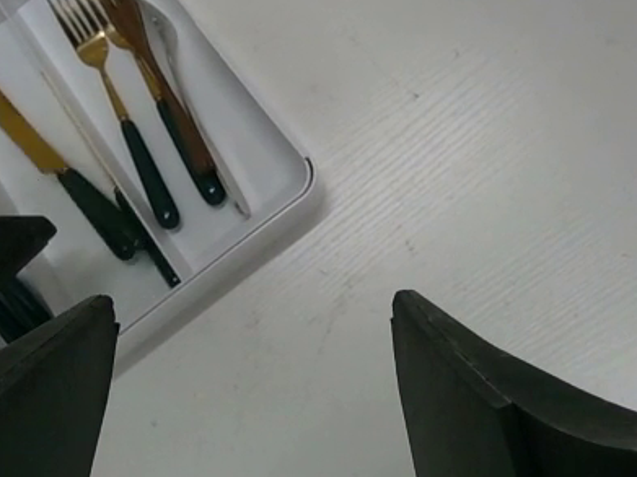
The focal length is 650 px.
Query: Fingertips to the white three-compartment tray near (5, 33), what's the distance in cm? Return JSON.
Result: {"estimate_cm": 41.2}
Query: Sideways move to line up with the gold utensil near (96, 207), please. Measure in cm. Return JSON. Positive means left.
Result: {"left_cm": 11.2}
Query: Still short of the gold utensil near (96, 207) after the jaws advance 14 cm straight ahead? Return JSON.
Result: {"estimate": true}
